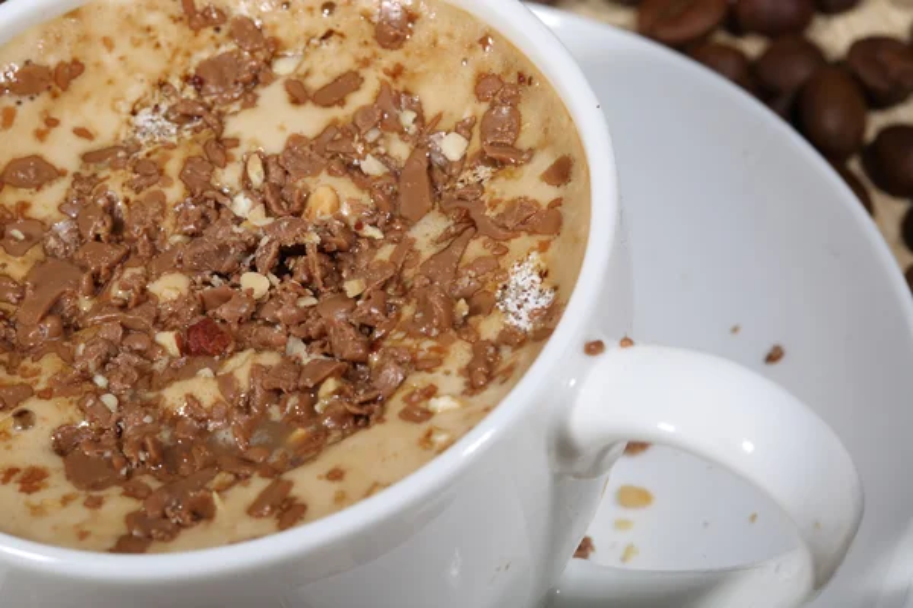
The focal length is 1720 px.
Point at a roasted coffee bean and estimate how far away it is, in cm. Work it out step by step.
Position in the image: (833, 113)
Endpoints: (825, 67), (842, 158)
Apparent span = √((842 - 825)² + (158 - 67)²) = 93 px
Actual span ≈ 1.1 cm
Depth = focal length × actual span / apparent span = 1720 × 1.1 / 93 = 20.3 cm
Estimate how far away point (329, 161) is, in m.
0.151
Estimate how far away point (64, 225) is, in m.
0.151
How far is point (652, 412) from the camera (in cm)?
13.0
